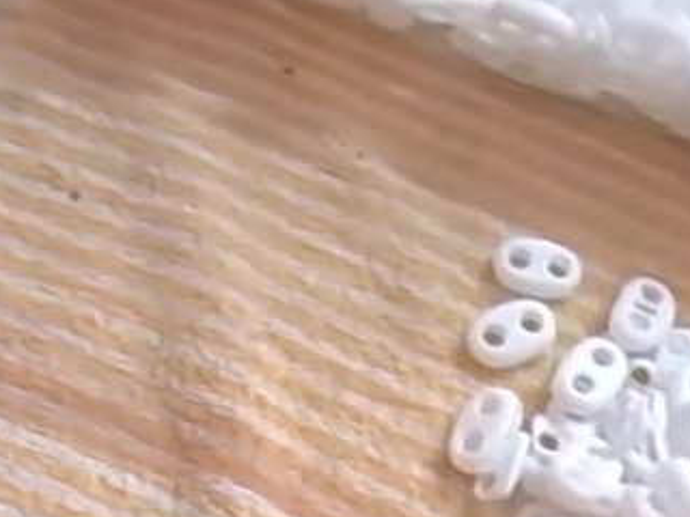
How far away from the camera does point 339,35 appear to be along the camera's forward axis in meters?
0.400

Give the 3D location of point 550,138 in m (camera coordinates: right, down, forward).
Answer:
(0.057, -0.033, 0.392)

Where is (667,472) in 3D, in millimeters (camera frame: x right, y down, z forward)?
(74, 49, 327)

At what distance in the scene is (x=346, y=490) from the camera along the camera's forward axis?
34.4 cm

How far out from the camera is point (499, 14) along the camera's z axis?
35.6cm

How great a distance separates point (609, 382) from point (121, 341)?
12.1 cm

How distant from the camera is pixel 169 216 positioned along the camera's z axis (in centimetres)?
37.4

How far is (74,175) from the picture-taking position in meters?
0.380

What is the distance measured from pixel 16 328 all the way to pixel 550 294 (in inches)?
5.33

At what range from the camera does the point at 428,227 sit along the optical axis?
37.3 cm

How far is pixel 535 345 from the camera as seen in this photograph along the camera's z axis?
0.357 meters

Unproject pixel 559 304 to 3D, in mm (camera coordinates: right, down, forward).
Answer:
(55, 12, 364)

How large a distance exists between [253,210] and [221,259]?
0.70 inches

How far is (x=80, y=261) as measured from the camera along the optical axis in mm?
370

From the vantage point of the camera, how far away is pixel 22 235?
0.374 metres

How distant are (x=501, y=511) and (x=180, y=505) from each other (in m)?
0.076

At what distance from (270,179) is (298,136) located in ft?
0.050
